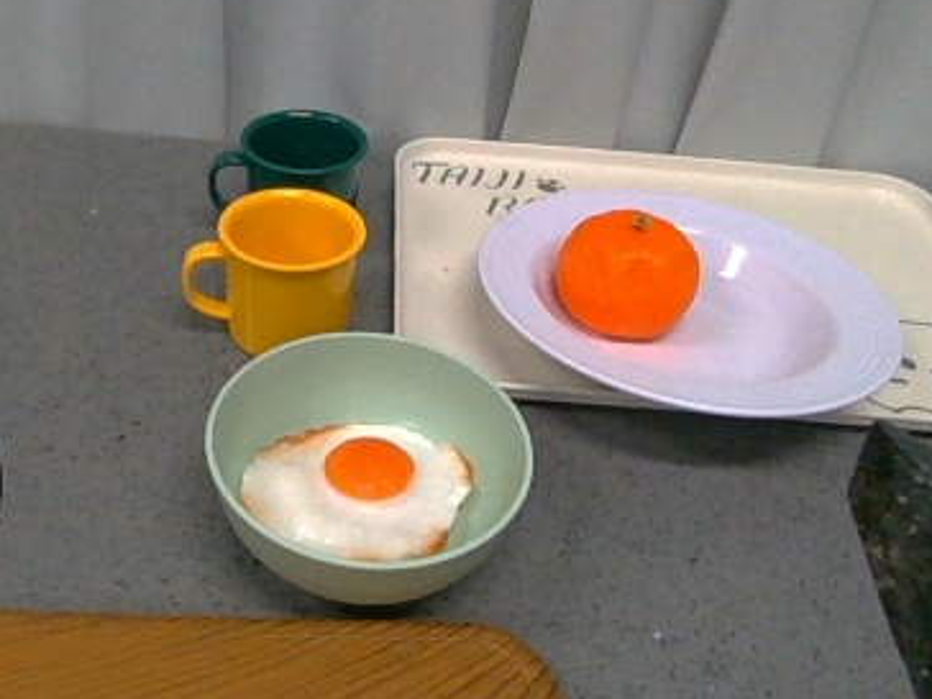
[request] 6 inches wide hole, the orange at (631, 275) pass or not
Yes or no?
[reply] Yes.
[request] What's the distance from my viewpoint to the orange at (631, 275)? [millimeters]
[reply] The depth is 539 millimeters.
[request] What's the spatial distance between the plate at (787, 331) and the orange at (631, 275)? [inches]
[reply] Somewhere around 4.9 inches.
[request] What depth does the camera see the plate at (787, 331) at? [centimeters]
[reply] I'd estimate 59.1 centimeters.
